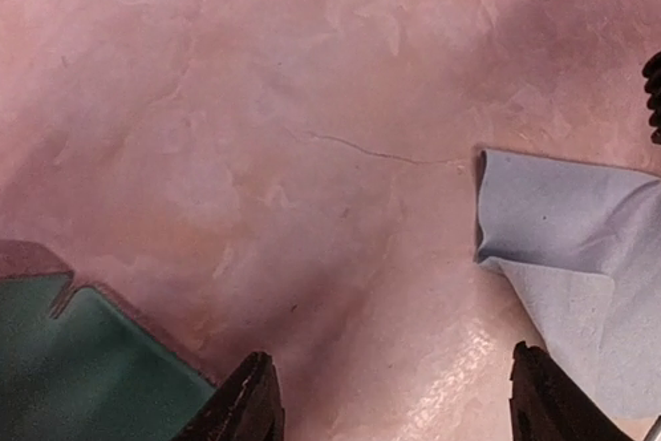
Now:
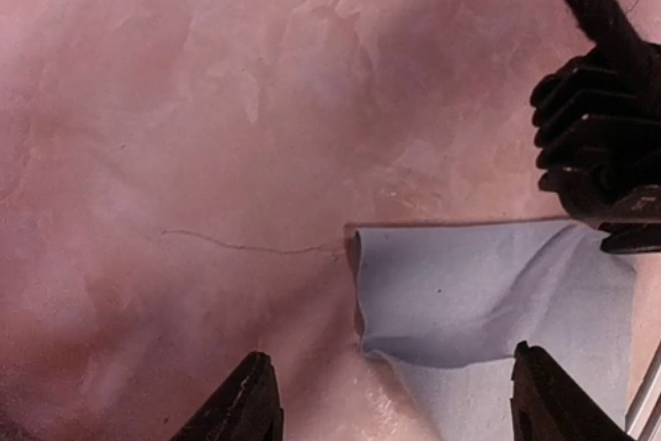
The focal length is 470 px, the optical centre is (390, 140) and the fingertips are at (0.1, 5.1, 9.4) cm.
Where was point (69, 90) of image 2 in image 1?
[230, 15]
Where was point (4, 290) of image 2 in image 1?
[149, 180]
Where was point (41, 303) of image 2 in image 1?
[185, 193]
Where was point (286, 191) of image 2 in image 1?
[421, 112]
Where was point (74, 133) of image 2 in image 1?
[233, 50]
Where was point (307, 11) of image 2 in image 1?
out of view
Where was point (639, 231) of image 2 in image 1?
out of view
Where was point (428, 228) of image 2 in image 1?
[540, 159]
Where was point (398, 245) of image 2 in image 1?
[515, 168]
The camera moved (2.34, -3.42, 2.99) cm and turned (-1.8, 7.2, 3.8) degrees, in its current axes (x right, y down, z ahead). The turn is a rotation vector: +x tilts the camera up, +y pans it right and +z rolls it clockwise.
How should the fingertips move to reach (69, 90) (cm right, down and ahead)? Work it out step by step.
Match in image 1: (230, 15)
Lens distortion: large, but it mostly cancels out here
With the camera's turn undone = (230, 15) rotated by (1.8, -7.2, -3.8) degrees = (150, 5)
Parallax in y = 5 - 90 = -85 px
Pixels from centre = 5 - 140 = -135 px
Depth = (focal length * move down - pixels from centre * move ahead) / parallax = (470 * (-3.42) - (-135) * 2.99) / (-85) = (-1607.4 - (-403.65)) / (-85) = -1203.75 / (-85) = 14.2 cm
Right of the camera: about -11.6 cm
Down from the camera: about -1.8 cm
From the fingertips = (right, down, depth) - fingertips = (-11.6, -1.8, 14.2) - (0.1, 5.1, 9.4) = (-11.7, -6.9, 4.8) cm
Between the fingers? no
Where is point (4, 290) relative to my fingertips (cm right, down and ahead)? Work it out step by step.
Match in image 1: (149, 180)
Lens distortion: too large to triangulate
Depth: about 11.5 cm
Right of the camera: about -13.0 cm
Down from the camera: about 5.0 cm
From the fingertips = (right, down, depth) - fingertips = (-13.0, 5.0, 11.5) - (0.1, 5.1, 9.4) = (-13.1, -0.1, 2.1) cm
Between the fingers? no
